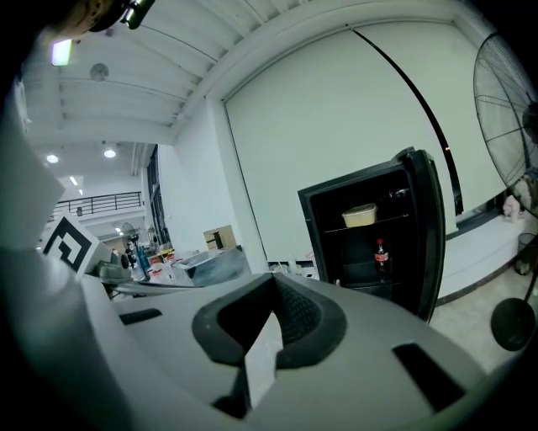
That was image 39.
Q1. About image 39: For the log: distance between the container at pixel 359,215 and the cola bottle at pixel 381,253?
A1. 25.5 cm

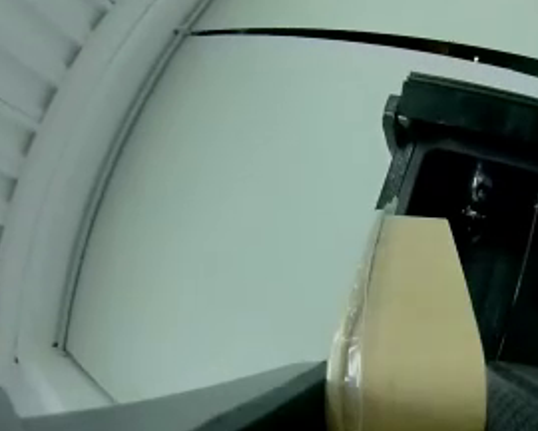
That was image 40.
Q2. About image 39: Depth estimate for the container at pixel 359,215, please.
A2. 37.1 cm

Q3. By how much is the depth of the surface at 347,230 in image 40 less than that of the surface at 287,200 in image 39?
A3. 19.4 cm

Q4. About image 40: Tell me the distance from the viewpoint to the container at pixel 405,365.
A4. 7.6 cm

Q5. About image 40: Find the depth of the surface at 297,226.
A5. 100.0 cm

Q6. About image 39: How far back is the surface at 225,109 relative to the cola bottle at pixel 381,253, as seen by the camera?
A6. 90.5 cm

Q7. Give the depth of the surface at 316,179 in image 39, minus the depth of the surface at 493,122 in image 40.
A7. 72.6 cm

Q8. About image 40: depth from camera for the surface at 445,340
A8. 7.8 cm

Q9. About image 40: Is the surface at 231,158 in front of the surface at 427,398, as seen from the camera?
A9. no

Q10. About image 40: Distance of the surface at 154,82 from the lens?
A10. 167.3 cm

